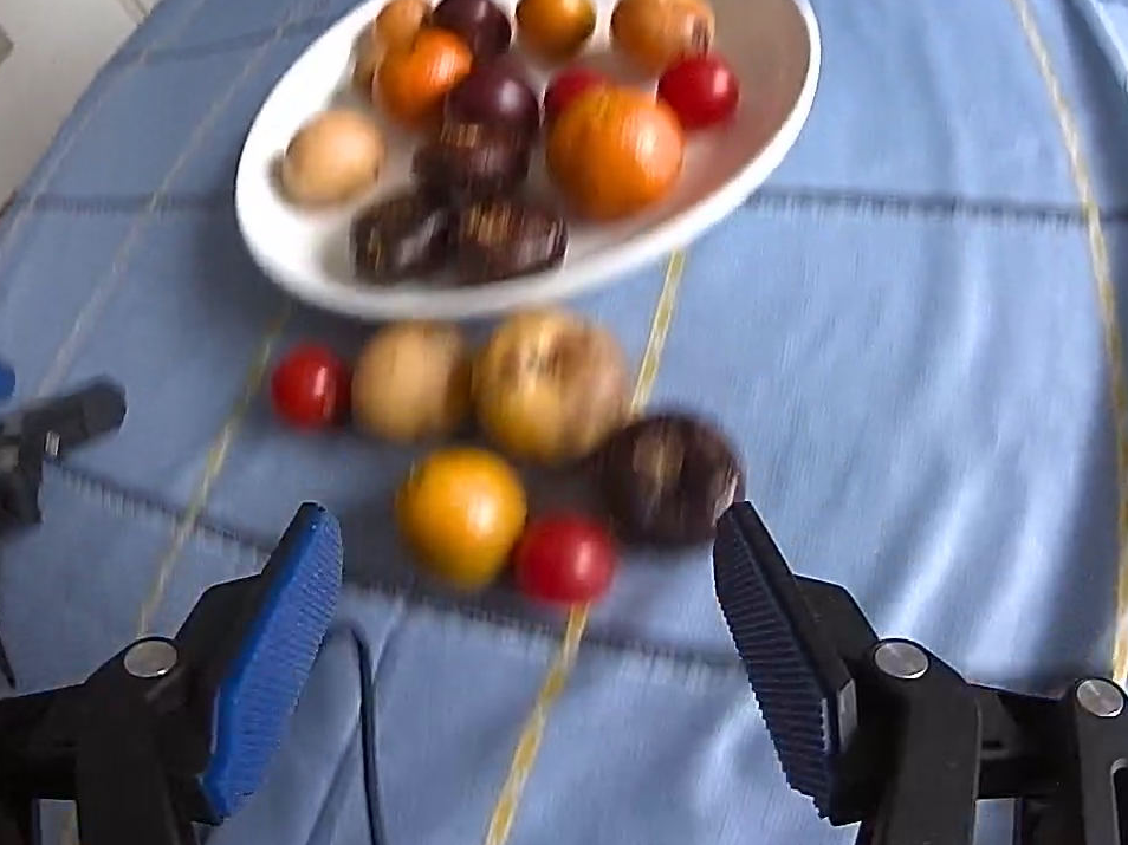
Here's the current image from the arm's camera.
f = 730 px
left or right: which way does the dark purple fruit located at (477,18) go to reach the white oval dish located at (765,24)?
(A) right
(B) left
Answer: A
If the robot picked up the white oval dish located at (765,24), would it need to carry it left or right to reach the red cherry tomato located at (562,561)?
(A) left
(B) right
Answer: A
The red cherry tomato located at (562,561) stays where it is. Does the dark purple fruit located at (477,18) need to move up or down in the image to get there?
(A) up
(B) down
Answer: B
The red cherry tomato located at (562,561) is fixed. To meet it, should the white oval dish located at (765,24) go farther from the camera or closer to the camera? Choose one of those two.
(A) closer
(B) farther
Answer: A
